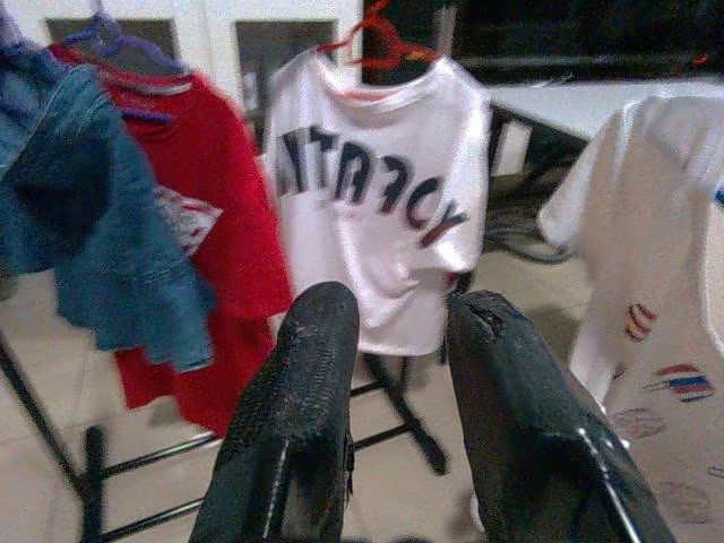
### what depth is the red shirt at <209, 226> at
Close to 57.6 cm.

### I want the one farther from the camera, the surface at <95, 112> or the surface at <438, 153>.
The surface at <438, 153>, it's more distant.

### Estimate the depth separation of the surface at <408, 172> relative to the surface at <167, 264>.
About 19.2 cm further away.

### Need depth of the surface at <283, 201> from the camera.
It's about 78.1 cm away.

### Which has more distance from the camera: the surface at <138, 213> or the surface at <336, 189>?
The surface at <336, 189>, I'd say.

